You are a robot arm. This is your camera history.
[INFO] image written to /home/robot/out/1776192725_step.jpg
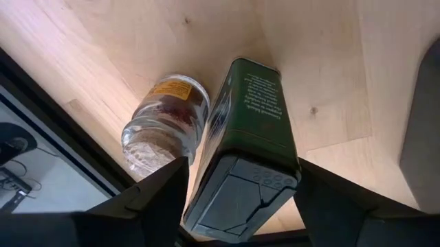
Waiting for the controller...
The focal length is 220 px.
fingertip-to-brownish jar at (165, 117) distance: 44 millimeters
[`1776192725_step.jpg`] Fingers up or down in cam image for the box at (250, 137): up
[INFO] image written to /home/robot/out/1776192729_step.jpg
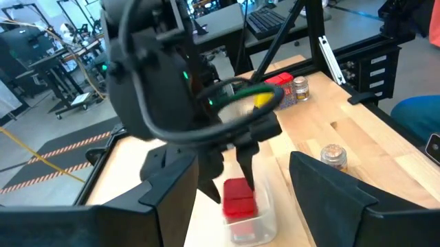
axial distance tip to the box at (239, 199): 168 millimeters
